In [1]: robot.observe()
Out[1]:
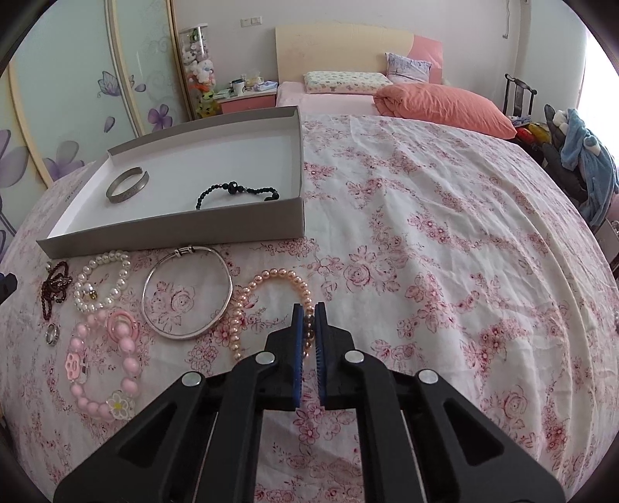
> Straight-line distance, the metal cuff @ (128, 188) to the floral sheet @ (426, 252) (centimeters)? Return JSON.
{"value_cm": 32.8}
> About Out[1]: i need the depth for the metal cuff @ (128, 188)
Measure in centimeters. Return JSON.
{"value_cm": 22.9}
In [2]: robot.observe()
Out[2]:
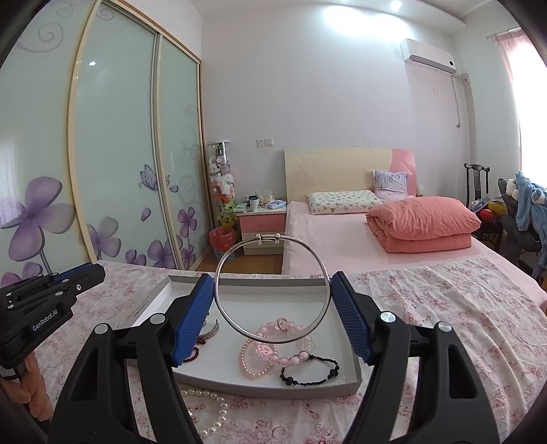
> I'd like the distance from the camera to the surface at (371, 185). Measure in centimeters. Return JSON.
{"value_cm": 204.7}
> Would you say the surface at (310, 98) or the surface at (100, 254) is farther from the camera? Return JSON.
{"value": "surface at (310, 98)"}
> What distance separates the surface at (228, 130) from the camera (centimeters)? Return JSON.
{"value_cm": 211.7}
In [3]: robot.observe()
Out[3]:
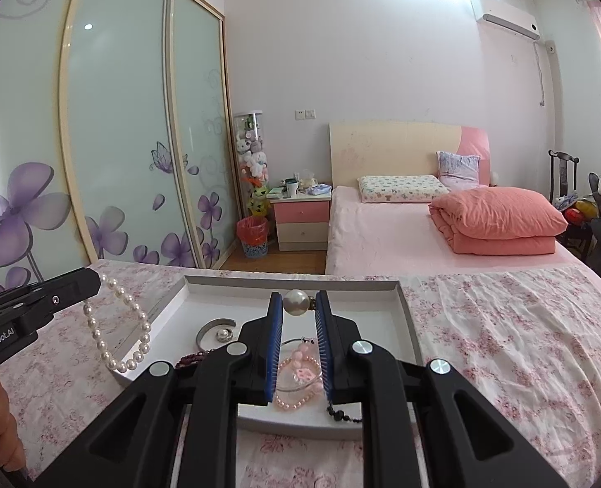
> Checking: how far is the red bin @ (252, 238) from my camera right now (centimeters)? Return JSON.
{"value_cm": 199.2}
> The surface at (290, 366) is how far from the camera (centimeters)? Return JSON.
{"value_cm": 25.2}
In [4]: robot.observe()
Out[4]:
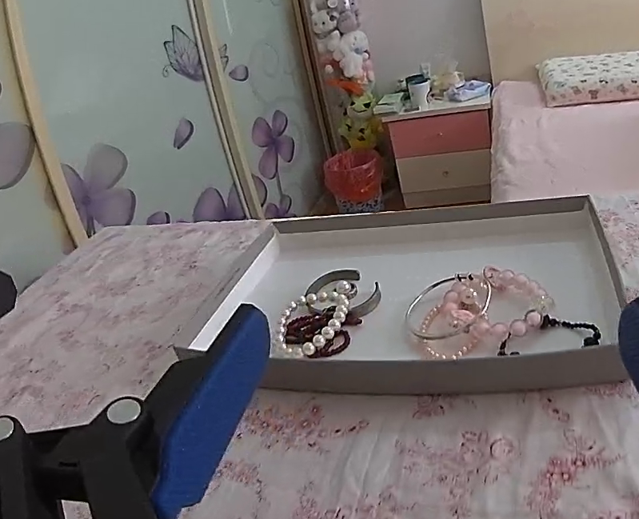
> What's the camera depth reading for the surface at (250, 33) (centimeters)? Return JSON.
{"value_cm": 185.3}
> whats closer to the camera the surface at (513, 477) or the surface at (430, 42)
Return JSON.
{"value": "surface at (513, 477)"}
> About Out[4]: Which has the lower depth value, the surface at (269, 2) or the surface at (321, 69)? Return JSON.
{"value": "surface at (269, 2)"}
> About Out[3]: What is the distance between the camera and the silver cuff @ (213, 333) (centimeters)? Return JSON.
{"value_cm": 30.2}
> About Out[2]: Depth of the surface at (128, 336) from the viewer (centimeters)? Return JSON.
{"value_cm": 6.3}
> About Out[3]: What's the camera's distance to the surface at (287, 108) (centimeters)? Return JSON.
{"value_cm": 197.8}
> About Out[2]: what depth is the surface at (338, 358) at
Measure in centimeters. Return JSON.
{"value_cm": 21.8}
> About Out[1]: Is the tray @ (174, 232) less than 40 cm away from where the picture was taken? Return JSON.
{"value": true}
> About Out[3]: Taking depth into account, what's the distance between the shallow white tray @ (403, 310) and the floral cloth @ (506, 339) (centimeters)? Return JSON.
{"value_cm": 15.3}
